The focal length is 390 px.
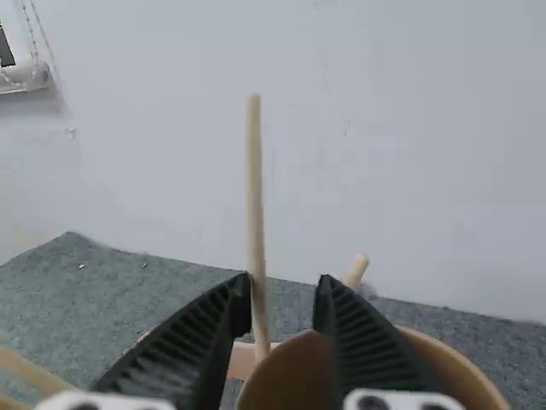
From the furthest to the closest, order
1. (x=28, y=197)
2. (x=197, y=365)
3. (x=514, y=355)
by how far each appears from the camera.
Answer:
(x=28, y=197)
(x=514, y=355)
(x=197, y=365)

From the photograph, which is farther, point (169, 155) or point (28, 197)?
point (28, 197)

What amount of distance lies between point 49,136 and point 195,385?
56.0cm

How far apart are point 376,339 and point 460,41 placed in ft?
0.903

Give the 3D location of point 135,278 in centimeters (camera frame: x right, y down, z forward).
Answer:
(-17.4, 10.2, 50.7)

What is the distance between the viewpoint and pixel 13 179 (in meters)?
0.635

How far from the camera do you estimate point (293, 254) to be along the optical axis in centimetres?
45.0

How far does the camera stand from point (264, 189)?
0.426 metres

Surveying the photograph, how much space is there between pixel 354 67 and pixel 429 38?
61mm

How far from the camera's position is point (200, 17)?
0.367 m

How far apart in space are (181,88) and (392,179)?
237 mm

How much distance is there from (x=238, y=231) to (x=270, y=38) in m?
0.226

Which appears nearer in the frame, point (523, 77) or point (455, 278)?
point (523, 77)

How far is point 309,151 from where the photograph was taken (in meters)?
0.383

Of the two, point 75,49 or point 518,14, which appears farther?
point 75,49

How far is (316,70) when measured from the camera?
0.346 m

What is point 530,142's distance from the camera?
0.295m

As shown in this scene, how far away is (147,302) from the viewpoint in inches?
18.18

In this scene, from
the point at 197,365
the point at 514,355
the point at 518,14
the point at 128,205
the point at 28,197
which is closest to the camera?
the point at 197,365

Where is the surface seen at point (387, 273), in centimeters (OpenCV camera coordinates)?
(12.4, 7.6, 40.3)

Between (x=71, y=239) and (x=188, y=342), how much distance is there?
0.619 metres

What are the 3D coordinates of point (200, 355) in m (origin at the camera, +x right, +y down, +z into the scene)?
(-0.015, 0.034, 0.086)

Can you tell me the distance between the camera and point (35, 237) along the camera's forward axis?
2.281 ft
